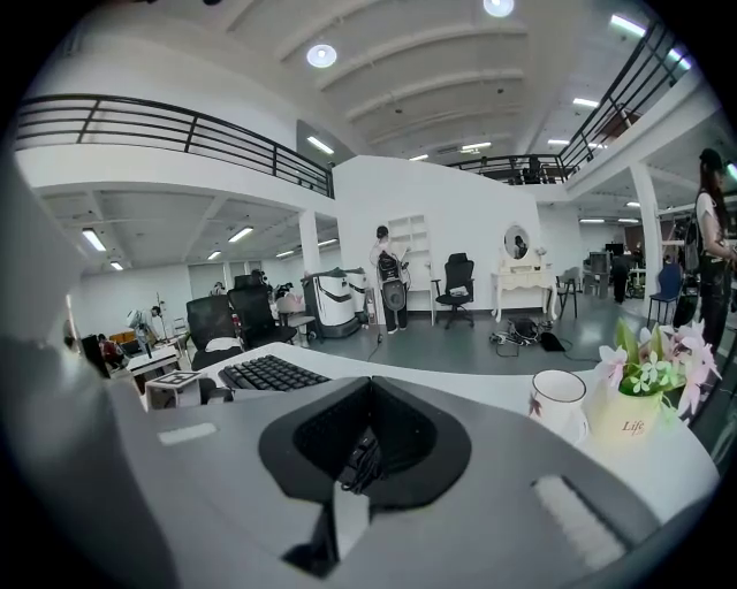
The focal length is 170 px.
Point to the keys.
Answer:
(271, 372)

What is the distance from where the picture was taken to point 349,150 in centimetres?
439.4

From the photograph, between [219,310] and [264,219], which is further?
[264,219]

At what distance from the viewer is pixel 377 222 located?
10.684 feet

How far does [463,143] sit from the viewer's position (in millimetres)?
4785

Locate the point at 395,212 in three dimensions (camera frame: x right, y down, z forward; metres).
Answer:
(0.459, -1.497, 3.060)

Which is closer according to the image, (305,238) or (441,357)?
(441,357)

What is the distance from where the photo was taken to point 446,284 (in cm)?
279.6

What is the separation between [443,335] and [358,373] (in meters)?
2.060

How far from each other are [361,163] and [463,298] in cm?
334.9

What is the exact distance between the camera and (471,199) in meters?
2.468

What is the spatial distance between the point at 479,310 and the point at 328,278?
2548 mm

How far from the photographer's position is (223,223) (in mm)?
2848

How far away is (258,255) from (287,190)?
3924 millimetres

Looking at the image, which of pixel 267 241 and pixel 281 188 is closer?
pixel 281 188

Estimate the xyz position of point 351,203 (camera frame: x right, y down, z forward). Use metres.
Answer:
(-0.410, -1.905, 3.455)

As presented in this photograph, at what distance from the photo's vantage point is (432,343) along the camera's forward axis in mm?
2048

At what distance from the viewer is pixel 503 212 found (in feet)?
7.484
